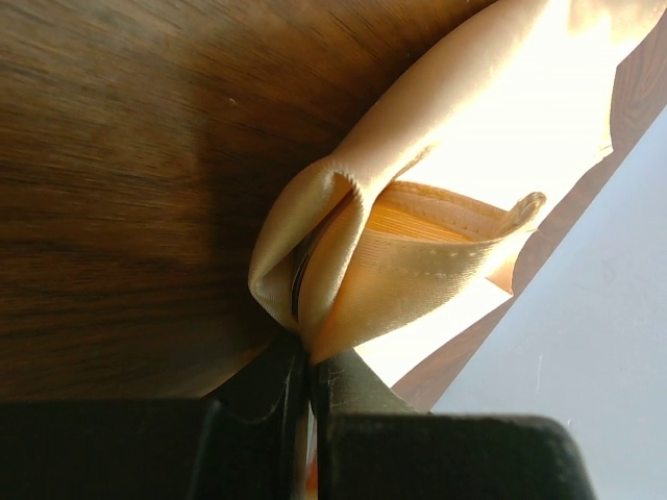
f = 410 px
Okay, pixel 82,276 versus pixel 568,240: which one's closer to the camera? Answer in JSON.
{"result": "pixel 82,276"}

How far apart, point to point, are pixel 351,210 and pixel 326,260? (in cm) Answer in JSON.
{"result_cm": 1.4}

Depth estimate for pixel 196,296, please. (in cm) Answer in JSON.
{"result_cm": 10.3}

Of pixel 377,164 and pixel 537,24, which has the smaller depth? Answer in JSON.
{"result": "pixel 377,164"}

